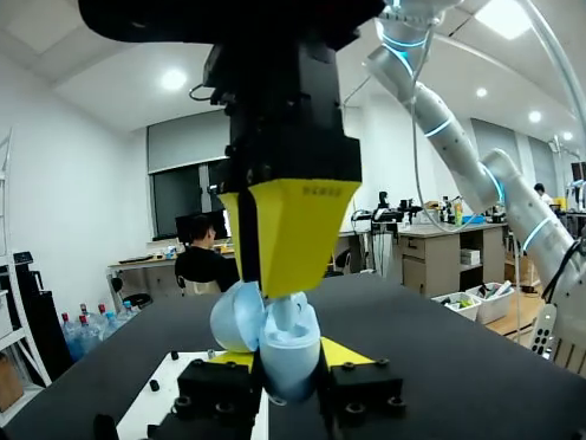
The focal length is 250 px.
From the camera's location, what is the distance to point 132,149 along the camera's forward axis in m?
2.882

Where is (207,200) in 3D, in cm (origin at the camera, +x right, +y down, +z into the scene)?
(-109.2, -26.5, 305.5)

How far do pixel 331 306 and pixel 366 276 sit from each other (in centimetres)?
24.2

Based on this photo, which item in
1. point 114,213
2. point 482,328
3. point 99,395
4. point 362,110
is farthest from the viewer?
point 362,110

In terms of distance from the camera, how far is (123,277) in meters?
2.406

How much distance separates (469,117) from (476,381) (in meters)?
4.384

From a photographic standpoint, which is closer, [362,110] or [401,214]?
[401,214]

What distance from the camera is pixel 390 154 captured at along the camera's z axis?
2850 mm

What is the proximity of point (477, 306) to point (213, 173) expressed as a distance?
10.267 feet

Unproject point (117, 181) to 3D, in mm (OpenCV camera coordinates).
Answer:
(-2166, -539, 2514)

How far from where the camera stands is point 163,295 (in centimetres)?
269.4

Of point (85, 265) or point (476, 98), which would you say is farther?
point (476, 98)

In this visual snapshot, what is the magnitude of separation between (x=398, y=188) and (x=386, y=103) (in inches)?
45.68

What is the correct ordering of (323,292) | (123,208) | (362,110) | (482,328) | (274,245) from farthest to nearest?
(362,110), (123,208), (323,292), (482,328), (274,245)

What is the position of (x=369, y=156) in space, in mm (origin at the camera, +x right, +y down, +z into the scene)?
(960, -815, 2988)

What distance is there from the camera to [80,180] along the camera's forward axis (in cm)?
181.5

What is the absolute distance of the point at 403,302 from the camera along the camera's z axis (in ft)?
1.452

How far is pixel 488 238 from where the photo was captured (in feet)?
5.240

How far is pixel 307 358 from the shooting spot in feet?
0.261

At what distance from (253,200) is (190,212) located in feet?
10.565

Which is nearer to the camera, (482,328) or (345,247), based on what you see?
(482,328)

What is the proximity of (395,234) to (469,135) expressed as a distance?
2.673 metres

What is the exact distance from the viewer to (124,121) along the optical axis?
2.454 meters
